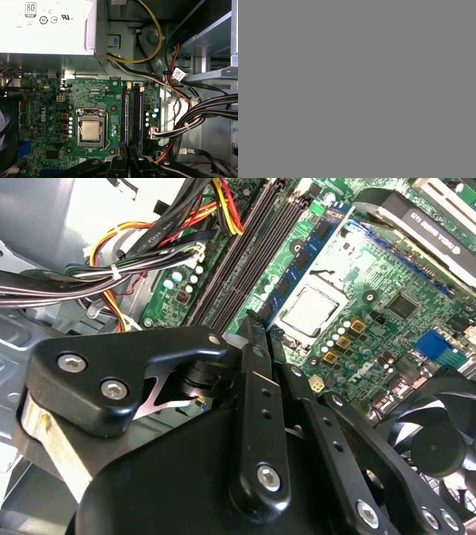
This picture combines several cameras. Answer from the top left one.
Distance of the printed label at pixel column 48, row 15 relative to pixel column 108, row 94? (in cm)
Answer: Just about 15.8 centimeters.
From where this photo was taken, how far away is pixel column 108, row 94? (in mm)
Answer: 254 millimeters.
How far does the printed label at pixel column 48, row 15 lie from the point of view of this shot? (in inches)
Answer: Looks like 4.5 inches.
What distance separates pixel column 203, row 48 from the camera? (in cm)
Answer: Maybe 21.4 centimeters.
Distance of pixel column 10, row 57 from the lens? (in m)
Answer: 0.131 meters from the camera.
